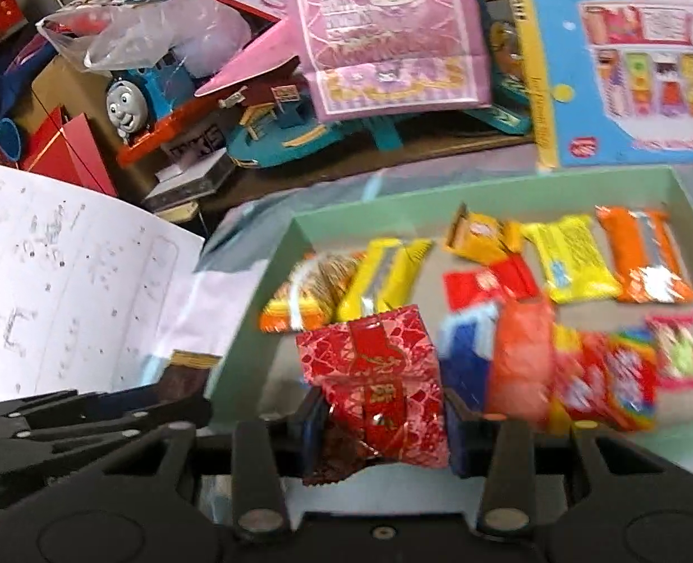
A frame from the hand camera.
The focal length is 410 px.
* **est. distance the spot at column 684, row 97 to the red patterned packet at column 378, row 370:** 423 millimeters.
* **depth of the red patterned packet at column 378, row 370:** 144 millimeters.
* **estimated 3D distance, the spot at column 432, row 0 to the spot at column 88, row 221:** 503 millimeters.
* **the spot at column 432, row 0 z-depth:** 324 millimeters.
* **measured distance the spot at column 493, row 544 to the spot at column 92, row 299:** 542 millimeters.
